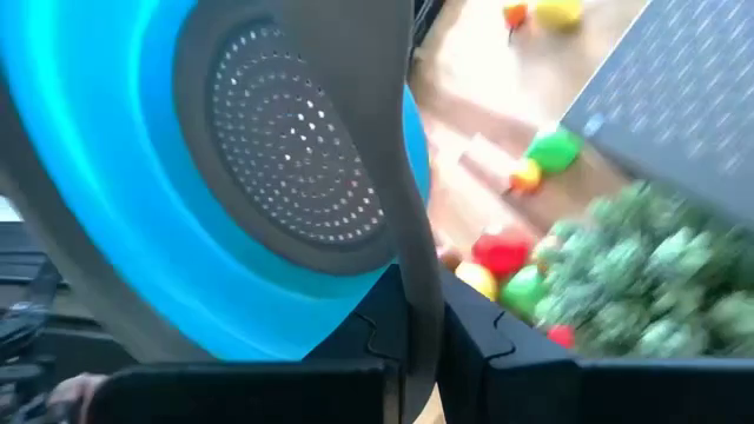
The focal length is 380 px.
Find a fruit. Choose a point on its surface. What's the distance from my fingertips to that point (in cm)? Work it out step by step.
Where the fingertips would meet: pixel (421, 276), depth ≈ 10.9 cm
Fruit: pixel (554, 148), depth ≈ 38.0 cm
Ahead = object depth − fingertip depth = 38.0 − 10.9 = 27.1 cm
Right of the fingertips ≈ 15.9 cm
Down from the fingertips ≈ -8.1 cm
Total distance = √(ahead² + right² + down²) = √(27.1² + 15.9² + (-8.1)²) = 32.4 cm
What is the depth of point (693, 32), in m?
0.204
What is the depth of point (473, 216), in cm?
46.2
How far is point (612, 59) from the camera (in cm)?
23.4
